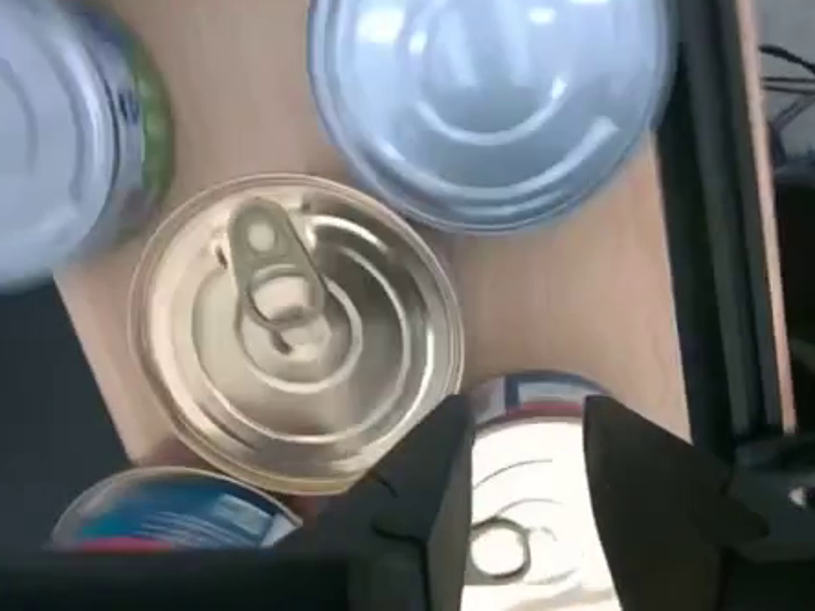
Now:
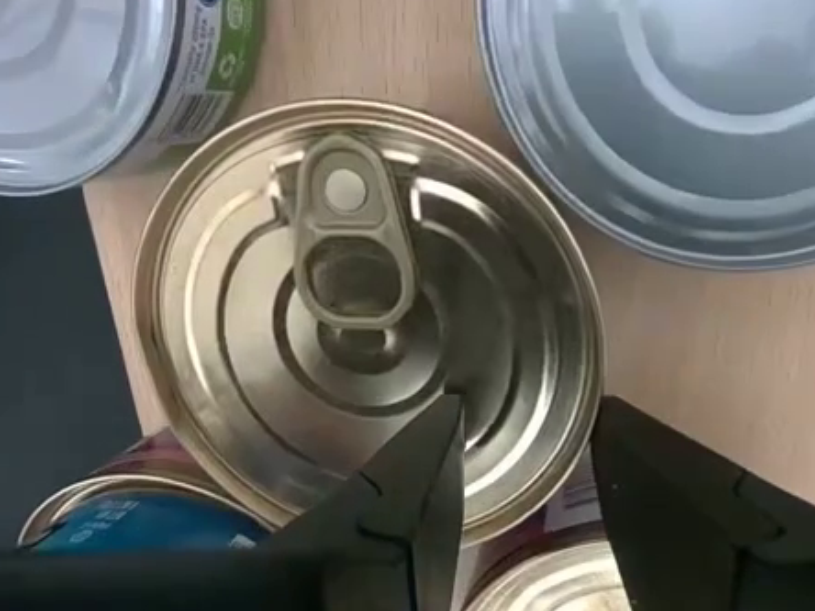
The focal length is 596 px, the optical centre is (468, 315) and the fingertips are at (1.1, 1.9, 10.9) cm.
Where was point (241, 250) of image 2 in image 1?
[200, 293]
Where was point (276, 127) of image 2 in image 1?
[207, 203]
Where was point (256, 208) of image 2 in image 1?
[203, 262]
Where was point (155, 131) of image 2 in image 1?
[108, 219]
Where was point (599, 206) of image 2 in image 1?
[430, 211]
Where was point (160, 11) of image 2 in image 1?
[103, 139]
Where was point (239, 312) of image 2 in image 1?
[210, 338]
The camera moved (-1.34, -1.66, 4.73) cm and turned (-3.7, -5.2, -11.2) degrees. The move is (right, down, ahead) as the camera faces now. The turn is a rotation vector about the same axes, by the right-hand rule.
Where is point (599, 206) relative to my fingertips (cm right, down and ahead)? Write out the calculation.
In image 1: (430, 211)
Lens distortion: small
Corrected for the turn = (430, 211) rotated by (3.7, 5.2, 11.2) degrees = (509, 171)
Parallax in x = 509 − 599 = -90 px
Pixels from centre = 509 − 468 = 41 px
Depth = (focal length × move right − pixels from centre × move ahead) / parallax = (596 × (-1.34) − 41 × 4.73) / (-90) = (-798.64 − 193.93) / (-90) = -992.57 / (-90) = 11.0 cm
Right of the camera = (x − centre x) × depth / focal length = (599 − 468) × 11.0 / 596 = 2.4 cm
Down from the camera = (y − centre y) × depth / focal length = (206 − 315) × 11.0 / 596 = -2.0 cm
From the fingertips = (right, down, depth) − fingertips = (2.4, -2.0, 11.0) − (1.1, 1.9, 10.9) = (1.3, -3.9, 0.1) cm
Between the fingers? no
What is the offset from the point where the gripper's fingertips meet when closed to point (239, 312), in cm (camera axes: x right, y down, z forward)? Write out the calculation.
In image 1: (210, 338)
Lens distortion: small
Corrected for the turn = (210, 338) rotated by (3.7, 5.2, 11.2) degrees = (275, 256)
Parallax in y = 256 − 312 = -56 px
Pixels from centre = 256 − 315 = -59 px
Depth = (focal length × move down − pixels from centre × move ahead) / parallax = (596 × (-1.66) − (-59) × 4.73) / (-56) = (-989.36 − (-279.07)) / (-56) = -710.29 / (-56) = 12.7 cm
Right of the camera = (x − centre x) × depth / focal length = (239 − 468) × 12.7 / 596 = -4.9 cm
Down from the camera = (y − centre y) × depth / focal length = (312 − 315) × 12.7 / 596 = -0.1 cm
From the fingertips = (right, down, depth) − fingertips = (-4.9, -0.1, 12.7) − (1.1, 1.9, 10.9) = (-6.0, -2.0, 1.8) cm
Between the fingers? no
